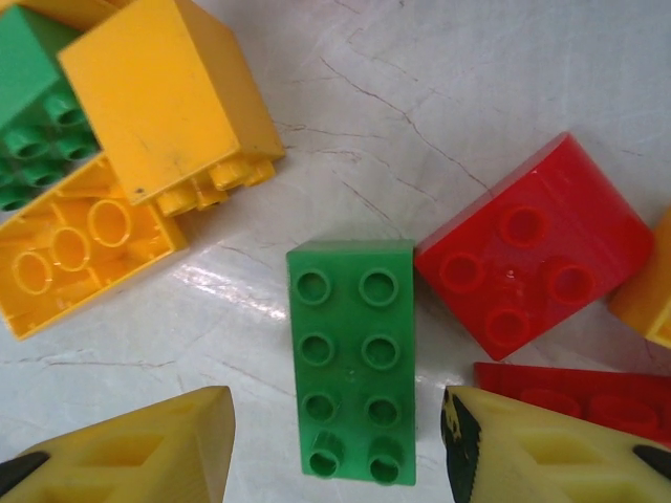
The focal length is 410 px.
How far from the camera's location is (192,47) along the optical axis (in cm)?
8.7

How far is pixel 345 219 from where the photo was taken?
11.8 centimetres

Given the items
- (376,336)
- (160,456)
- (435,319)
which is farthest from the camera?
(435,319)

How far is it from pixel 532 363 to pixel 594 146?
0.059 m

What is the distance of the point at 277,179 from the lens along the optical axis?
12.0cm

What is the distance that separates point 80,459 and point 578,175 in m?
0.107

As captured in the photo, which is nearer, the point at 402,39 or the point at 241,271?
the point at 402,39

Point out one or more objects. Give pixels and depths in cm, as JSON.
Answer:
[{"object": "green brick", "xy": [353, 346], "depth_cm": 10.1}]

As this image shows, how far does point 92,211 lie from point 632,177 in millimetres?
140

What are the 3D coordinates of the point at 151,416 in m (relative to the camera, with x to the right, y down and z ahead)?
(-0.033, 0.030, 0.075)

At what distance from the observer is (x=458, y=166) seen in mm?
109

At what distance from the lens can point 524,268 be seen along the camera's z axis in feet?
0.302

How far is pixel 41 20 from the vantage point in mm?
98

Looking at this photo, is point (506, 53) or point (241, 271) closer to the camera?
point (506, 53)

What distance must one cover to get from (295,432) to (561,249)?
0.097 metres

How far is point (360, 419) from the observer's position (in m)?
0.104

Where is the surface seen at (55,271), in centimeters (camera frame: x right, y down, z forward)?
(-8.0, 0.6, 11.9)

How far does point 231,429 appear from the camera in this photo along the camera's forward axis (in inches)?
3.60
